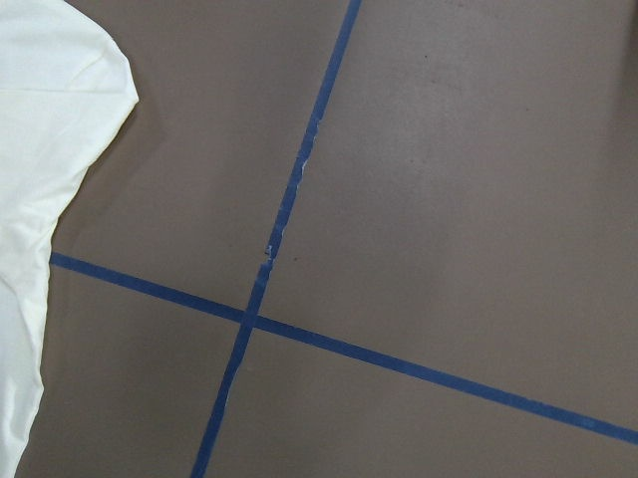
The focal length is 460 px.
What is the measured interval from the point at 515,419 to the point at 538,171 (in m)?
0.206

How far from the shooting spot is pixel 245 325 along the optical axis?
368 mm

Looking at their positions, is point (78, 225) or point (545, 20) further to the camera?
point (545, 20)

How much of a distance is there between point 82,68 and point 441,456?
0.439 m

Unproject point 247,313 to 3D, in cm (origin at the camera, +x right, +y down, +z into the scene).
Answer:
(-5.8, 6.1, 36.9)

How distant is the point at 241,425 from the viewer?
35.6cm

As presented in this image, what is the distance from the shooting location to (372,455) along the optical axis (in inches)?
13.98

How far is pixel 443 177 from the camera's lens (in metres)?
0.393

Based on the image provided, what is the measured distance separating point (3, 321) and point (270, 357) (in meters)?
0.213

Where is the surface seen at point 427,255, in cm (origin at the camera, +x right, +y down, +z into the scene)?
(8.8, 1.5, 38.1)

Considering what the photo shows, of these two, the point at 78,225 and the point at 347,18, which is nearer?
the point at 78,225

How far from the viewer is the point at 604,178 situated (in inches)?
15.61

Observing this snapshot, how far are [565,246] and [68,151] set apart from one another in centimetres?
42.3

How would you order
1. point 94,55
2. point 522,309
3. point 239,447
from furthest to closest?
point 94,55, point 522,309, point 239,447

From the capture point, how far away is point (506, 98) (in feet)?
1.333

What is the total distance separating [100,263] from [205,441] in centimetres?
16.4

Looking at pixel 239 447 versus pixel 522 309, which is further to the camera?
pixel 522 309

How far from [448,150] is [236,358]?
0.247 m

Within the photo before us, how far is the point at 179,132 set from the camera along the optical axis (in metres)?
0.393

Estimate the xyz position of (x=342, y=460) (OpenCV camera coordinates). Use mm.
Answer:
(17, 171, 354)

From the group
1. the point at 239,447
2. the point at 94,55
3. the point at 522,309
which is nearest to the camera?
the point at 239,447

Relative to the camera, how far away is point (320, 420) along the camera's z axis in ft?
1.174

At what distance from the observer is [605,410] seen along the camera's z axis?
1.198 ft
